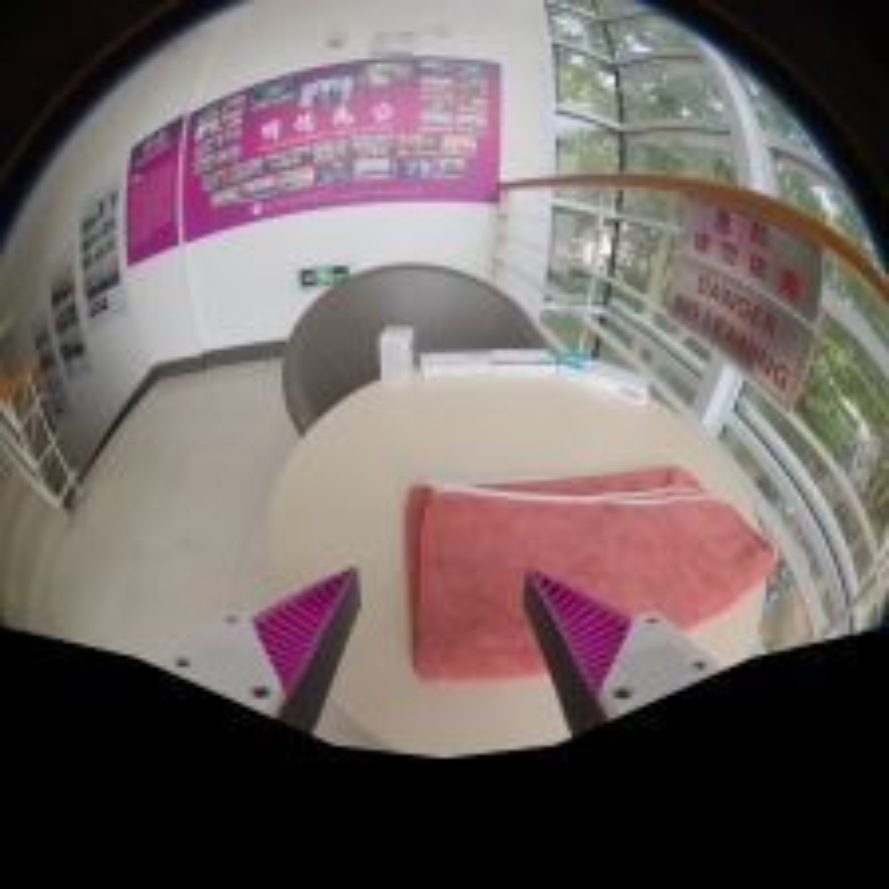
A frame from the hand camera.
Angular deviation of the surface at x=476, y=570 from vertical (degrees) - 88 deg
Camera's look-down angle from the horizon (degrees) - 39 deg
